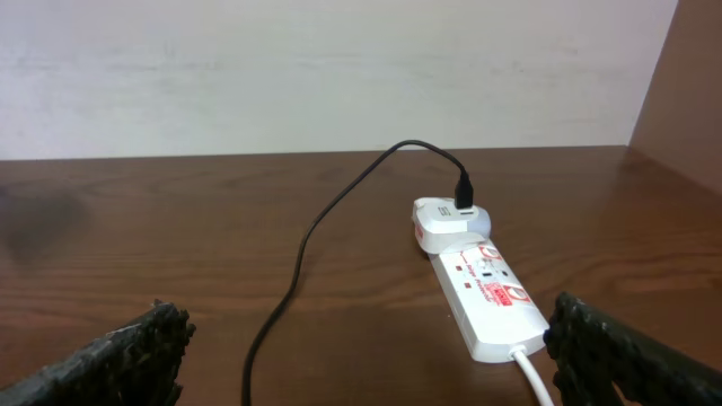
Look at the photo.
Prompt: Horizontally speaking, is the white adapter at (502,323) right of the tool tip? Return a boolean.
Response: true

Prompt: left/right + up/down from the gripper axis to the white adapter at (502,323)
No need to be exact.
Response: 11 centimetres to the right, 13 centimetres down

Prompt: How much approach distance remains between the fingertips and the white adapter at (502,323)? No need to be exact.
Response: about 14 centimetres

